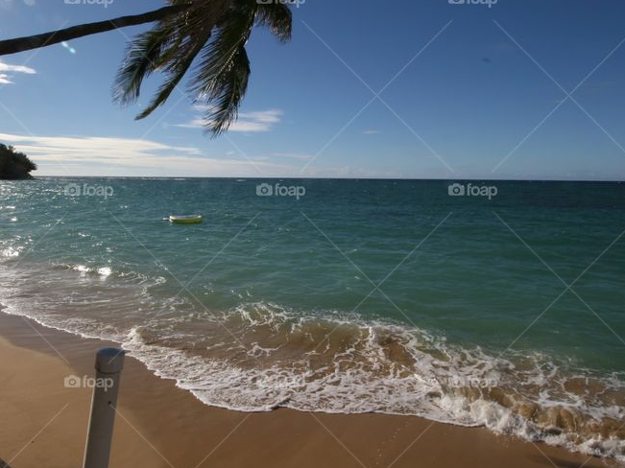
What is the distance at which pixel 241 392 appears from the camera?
18.9 feet

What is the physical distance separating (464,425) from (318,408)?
70.3 inches

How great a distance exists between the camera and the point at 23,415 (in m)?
4.67

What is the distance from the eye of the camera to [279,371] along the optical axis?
21.3ft

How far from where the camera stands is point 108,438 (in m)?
1.69

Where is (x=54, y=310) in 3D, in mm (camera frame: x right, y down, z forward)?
(-5749, 1700, 8536)

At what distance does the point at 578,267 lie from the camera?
51.1ft

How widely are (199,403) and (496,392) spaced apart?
415 centimetres

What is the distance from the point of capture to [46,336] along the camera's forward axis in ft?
23.4

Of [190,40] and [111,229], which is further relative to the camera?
[111,229]

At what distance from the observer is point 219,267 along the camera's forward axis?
13.3 meters

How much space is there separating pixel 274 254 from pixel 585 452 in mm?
11616

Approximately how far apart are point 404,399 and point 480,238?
54.2 ft

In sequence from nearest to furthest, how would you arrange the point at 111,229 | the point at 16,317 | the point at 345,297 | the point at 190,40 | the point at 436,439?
the point at 190,40 → the point at 436,439 → the point at 16,317 → the point at 345,297 → the point at 111,229

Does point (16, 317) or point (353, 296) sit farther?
point (353, 296)

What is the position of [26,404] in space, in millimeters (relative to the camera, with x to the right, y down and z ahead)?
(-3648, 2171, 4912)

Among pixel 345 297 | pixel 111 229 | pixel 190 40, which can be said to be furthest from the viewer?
pixel 111 229

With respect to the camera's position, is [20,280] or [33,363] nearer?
[33,363]

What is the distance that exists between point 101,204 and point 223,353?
40770 mm

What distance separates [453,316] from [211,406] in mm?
6009

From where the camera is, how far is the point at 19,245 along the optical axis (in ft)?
50.9

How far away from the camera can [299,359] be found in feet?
23.0

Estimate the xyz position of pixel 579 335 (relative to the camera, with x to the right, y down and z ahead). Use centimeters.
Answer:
(519, 197, 894)
